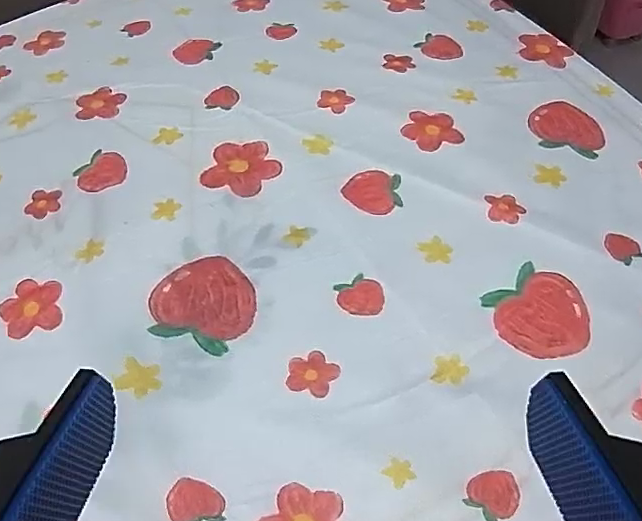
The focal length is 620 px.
(1) depth from camera for the white tablecloth at (421, 216)
Solution: 18.9 inches
(2) distance from camera to the point at (31, 116)?
Solution: 22.0 inches
(3) Can you tell how far the point at (268, 471) is from the camera?
Solution: 14.1 inches
(4) Compute the depth of the point at (419, 475) in camera coordinates.
Solution: 14.0 inches
